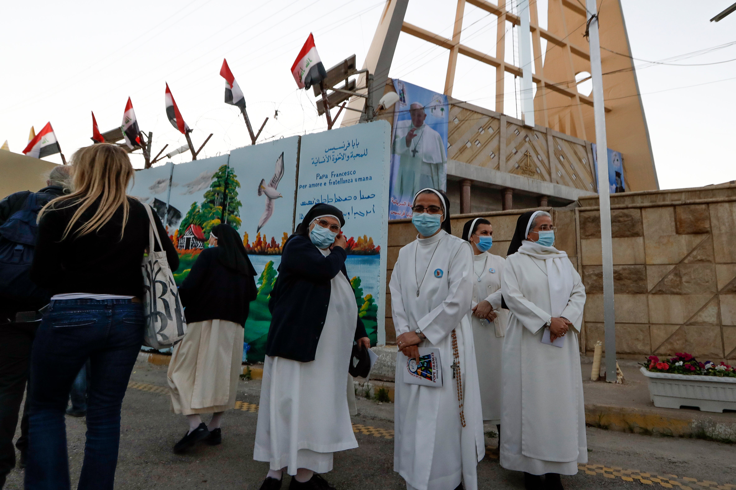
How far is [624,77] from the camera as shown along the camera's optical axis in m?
22.2

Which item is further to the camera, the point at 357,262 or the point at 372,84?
the point at 372,84

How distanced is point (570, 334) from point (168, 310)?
7.29 feet

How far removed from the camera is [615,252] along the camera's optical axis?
611 cm

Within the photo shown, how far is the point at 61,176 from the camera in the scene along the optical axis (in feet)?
8.16

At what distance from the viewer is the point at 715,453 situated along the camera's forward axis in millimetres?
3172

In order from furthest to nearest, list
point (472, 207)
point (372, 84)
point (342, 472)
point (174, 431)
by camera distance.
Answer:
point (472, 207) > point (372, 84) > point (174, 431) > point (342, 472)

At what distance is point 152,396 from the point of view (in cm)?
468

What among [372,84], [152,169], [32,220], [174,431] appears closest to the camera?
[32,220]

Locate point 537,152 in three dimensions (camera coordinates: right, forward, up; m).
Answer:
(7.18, 19.12, 3.91)

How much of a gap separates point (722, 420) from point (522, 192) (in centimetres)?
1639

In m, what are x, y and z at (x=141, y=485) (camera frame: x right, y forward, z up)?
(-1.24, 2.47, -1.32)

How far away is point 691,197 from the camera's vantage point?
6.95 meters

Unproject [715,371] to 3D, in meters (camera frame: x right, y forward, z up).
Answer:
(2.93, 3.82, -1.07)

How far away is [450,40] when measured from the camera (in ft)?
61.5

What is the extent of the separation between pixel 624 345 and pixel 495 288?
329 centimetres

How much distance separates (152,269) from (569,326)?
7.44 feet

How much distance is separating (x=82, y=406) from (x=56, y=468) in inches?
96.6

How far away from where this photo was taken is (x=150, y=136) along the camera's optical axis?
31.9 ft

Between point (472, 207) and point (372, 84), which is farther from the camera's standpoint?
point (472, 207)

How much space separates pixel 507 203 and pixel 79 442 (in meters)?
17.1

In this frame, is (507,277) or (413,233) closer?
(507,277)

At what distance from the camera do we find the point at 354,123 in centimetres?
1448
